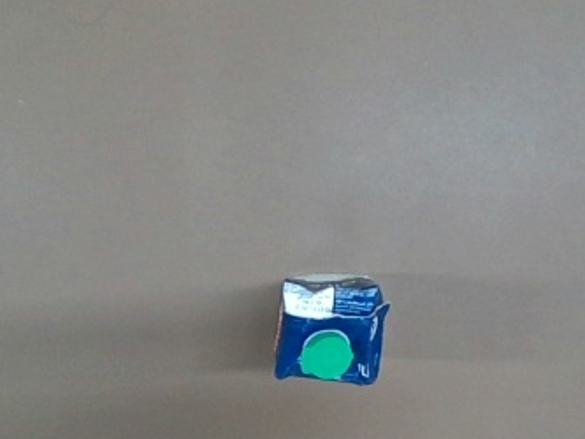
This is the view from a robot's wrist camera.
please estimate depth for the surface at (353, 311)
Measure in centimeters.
45.2
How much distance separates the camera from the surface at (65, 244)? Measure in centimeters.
66.8
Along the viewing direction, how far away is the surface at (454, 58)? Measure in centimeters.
63.1
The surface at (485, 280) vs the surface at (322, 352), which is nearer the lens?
surface at (322, 352)
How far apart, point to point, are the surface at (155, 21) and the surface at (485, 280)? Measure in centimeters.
39.1
